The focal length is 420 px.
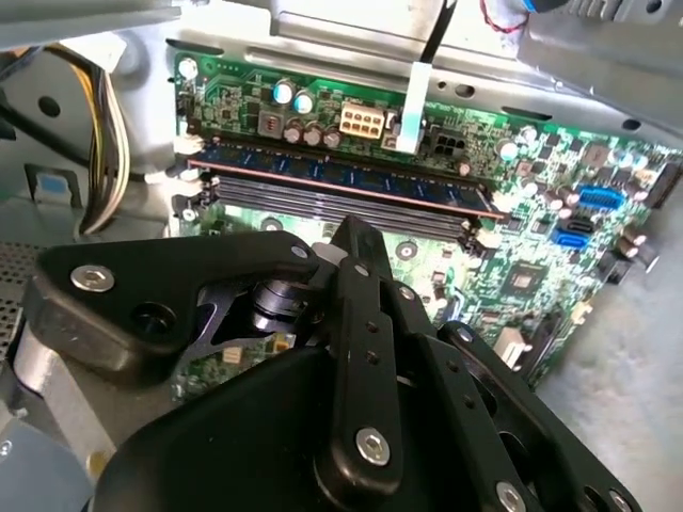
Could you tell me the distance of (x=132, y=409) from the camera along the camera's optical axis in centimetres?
6.3

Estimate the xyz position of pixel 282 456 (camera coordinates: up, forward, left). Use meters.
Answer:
(-0.030, 0.062, 0.009)

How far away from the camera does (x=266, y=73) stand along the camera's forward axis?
187 millimetres

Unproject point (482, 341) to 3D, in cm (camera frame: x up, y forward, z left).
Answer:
(-2.4, 11.8, -4.0)

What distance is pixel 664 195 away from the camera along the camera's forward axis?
21.1 centimetres

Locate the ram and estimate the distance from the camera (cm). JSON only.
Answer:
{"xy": [343, 179], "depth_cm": 18.3}

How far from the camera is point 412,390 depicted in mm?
89

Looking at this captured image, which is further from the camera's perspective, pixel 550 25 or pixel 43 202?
pixel 43 202

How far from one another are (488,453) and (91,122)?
227 millimetres

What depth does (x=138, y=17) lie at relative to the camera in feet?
0.45

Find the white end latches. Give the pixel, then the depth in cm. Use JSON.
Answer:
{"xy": [189, 175], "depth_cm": 20.0}

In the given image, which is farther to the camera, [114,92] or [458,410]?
[114,92]

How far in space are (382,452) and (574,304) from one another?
23.6cm

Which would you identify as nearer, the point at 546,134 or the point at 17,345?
the point at 17,345

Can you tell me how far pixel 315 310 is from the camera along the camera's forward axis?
0.11 meters

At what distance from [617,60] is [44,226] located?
25.5 centimetres

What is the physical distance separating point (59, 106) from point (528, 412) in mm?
238

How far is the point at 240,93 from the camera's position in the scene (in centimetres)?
19.2

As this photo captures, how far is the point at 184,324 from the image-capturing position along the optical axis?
7.1 cm
